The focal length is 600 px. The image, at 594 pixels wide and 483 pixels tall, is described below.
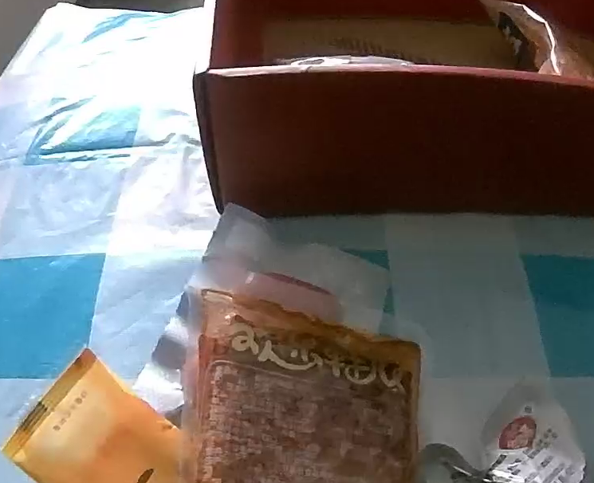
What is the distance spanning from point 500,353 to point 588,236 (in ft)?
0.252

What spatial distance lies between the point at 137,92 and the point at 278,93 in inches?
5.14

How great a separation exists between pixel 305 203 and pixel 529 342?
99 millimetres

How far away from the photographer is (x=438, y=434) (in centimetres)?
17.9

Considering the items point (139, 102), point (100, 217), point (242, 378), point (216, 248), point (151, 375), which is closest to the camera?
point (242, 378)

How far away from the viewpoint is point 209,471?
0.131 metres

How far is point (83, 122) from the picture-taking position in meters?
0.281

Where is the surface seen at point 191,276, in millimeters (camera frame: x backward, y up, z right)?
(-209, -12, -37)

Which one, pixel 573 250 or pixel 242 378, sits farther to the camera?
pixel 573 250

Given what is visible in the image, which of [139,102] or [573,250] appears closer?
[573,250]

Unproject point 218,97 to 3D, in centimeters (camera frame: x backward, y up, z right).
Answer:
(-19.1, 4.8, -2.5)

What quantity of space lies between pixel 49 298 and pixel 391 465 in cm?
14.3

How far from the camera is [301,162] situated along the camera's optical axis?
0.214 metres

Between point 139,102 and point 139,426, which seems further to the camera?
point 139,102

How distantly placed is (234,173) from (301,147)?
0.088ft

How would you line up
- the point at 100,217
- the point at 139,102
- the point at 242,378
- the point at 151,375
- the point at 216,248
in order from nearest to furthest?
the point at 242,378 → the point at 151,375 → the point at 216,248 → the point at 100,217 → the point at 139,102

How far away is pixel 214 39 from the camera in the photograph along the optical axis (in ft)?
0.669

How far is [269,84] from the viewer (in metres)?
0.188

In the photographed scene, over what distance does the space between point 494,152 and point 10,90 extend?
10.23 inches

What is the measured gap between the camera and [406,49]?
32.1 cm

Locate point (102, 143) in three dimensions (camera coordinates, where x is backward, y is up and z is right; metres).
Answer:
(-0.268, 0.049, -0.090)

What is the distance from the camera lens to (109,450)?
0.157m

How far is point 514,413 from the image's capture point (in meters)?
0.182
